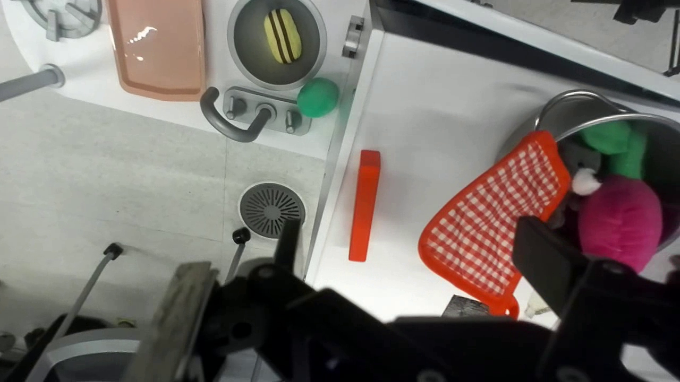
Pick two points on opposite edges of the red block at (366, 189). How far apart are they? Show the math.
True span ≈ 9.4 cm
Edge pixels: (358, 262), (371, 150)
Span in the image = sqrt((371 - 358)^2 + (262 - 150)^2) = 113 px
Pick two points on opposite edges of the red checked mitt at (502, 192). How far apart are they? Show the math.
True span ≈ 10.3 cm
Edge pixels: (462, 290), (526, 136)
Span in the image = sqrt((526 - 462)^2 + (290 - 136)^2) = 167 px
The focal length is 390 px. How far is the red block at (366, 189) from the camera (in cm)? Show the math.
Depth = focal length * true span / span in the image = 390 * 9.4 / 113 = 32.4 cm
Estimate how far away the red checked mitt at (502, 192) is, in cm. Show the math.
Depth = focal length * true span / span in the image = 390 * 10.3 / 167 = 24.1 cm
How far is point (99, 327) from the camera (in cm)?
172.5
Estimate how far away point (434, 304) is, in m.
0.38
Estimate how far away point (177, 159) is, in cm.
130.3
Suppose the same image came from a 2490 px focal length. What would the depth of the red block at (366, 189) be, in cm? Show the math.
Depth = focal length * true span / span in the image = 2490 * 9.4 / 113 = 207.1 cm
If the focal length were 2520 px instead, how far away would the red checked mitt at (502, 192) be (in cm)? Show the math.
Depth = focal length * true span / span in the image = 2520 * 10.3 / 167 = 155.4 cm
